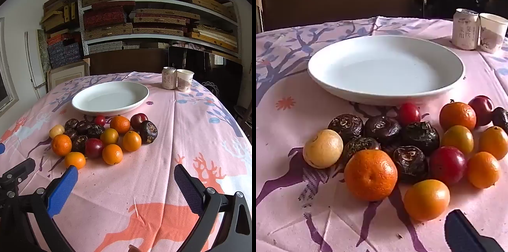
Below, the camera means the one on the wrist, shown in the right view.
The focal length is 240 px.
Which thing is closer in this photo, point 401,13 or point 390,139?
point 390,139

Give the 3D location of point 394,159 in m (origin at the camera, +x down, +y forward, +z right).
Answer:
(0.032, 0.233, 0.013)

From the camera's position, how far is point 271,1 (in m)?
1.070

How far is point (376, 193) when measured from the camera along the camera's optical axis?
0.198 m

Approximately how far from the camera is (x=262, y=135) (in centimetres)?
28.8

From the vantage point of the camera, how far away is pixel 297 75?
41.3cm

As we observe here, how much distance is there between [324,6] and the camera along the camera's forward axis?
1.138m

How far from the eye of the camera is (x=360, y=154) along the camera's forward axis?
0.681 ft

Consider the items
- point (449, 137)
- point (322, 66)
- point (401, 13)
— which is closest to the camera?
point (449, 137)

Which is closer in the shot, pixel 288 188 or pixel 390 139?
pixel 288 188

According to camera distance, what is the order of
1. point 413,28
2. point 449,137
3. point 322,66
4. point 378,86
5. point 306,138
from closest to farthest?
1. point 449,137
2. point 306,138
3. point 378,86
4. point 322,66
5. point 413,28

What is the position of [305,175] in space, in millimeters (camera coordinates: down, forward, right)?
(51, 238, -79)

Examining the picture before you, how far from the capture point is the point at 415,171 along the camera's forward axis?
226mm

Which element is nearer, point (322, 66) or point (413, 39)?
point (322, 66)

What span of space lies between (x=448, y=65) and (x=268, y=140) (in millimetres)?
317

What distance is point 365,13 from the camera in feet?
3.907

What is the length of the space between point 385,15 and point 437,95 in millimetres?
1064

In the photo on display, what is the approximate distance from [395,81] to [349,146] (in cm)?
17.5

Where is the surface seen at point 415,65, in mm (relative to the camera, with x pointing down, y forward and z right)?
(-111, 432, 63)

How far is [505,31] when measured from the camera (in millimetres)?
476

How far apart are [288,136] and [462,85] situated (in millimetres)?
288

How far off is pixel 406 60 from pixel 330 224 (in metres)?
0.343

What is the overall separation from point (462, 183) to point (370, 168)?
102 millimetres
